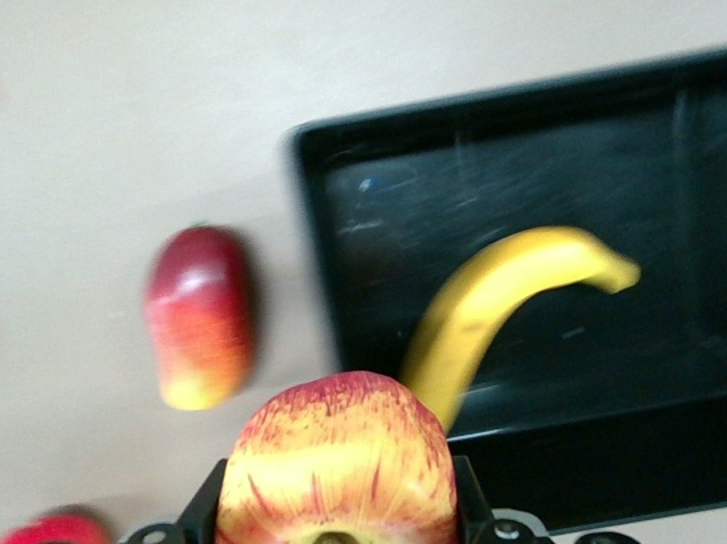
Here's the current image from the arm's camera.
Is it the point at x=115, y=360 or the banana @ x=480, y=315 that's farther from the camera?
point at x=115, y=360
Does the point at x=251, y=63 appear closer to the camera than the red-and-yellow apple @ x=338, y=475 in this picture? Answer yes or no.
No
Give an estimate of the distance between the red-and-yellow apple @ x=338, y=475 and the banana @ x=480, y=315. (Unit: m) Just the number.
0.214
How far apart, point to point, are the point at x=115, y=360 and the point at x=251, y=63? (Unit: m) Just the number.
0.225
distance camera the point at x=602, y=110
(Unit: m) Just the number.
0.328
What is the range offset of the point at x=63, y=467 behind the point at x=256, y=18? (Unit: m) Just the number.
0.065
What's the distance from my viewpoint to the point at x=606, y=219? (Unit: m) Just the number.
0.342
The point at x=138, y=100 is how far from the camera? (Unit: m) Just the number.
0.333
